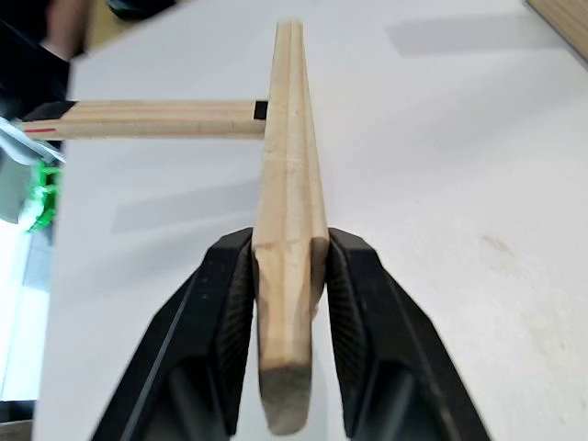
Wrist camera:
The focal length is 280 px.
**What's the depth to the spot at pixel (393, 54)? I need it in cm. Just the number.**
23.2

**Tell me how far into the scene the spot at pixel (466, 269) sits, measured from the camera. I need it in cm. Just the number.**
14.6

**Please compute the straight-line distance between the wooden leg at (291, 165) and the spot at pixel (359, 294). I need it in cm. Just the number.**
5.9

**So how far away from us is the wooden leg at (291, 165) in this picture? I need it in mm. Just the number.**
105

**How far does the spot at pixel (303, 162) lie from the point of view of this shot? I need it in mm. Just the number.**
106

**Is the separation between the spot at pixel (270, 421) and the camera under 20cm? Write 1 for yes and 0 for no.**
1

